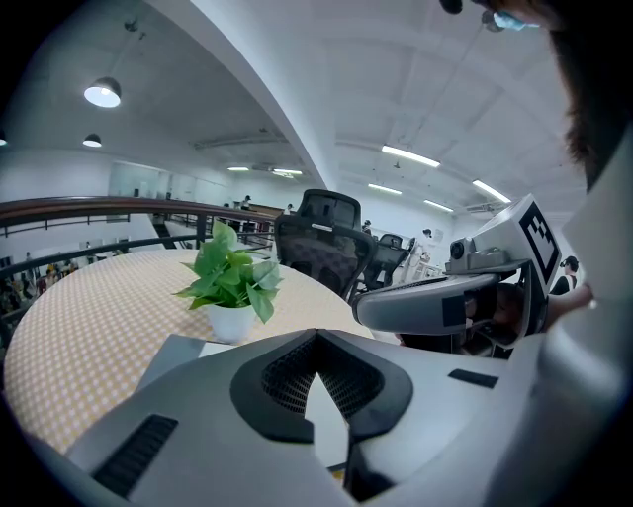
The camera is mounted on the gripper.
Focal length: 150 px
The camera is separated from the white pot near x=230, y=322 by 0.24 metres.
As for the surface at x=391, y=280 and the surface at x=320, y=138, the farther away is the surface at x=320, y=138.
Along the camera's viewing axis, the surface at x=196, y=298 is 0.19 metres out.
